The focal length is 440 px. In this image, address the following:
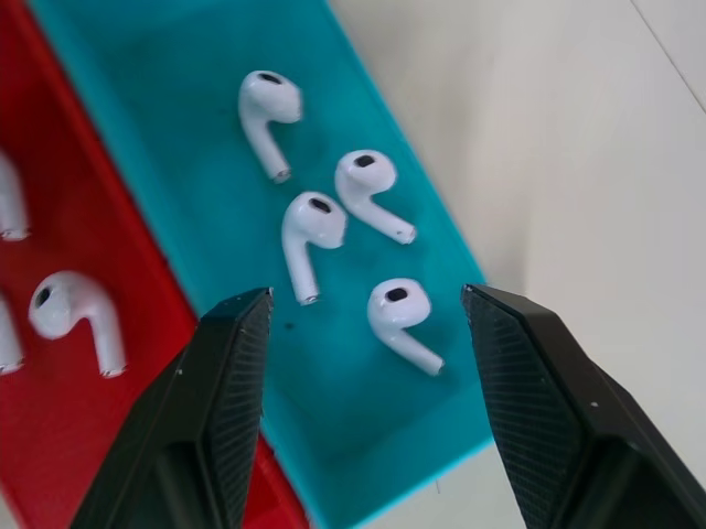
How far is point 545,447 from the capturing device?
0.064 m

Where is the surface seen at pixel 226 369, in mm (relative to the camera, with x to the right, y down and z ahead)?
(-18, 16, 66)

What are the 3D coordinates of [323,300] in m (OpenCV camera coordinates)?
(-0.008, 0.012, 0.147)

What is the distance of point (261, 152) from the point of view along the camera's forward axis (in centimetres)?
14.6

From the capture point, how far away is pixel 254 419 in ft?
0.257

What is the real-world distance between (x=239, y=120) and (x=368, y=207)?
0.181ft

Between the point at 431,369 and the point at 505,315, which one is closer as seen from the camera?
the point at 505,315

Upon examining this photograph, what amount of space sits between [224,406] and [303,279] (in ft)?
0.261

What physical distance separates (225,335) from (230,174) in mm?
91

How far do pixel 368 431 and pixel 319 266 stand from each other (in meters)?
0.057

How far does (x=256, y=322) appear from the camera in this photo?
8.7 centimetres

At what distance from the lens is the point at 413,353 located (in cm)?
14.0

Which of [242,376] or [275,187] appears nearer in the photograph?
[242,376]

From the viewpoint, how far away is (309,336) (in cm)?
14.4

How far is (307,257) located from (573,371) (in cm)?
9.5

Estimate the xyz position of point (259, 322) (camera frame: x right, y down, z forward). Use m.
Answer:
(-0.019, 0.013, 0.092)

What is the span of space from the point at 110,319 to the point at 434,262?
0.107 m

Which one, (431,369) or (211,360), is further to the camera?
(431,369)

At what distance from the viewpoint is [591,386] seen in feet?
0.202

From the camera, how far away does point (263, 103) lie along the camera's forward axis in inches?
5.59

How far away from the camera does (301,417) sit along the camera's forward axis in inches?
5.43
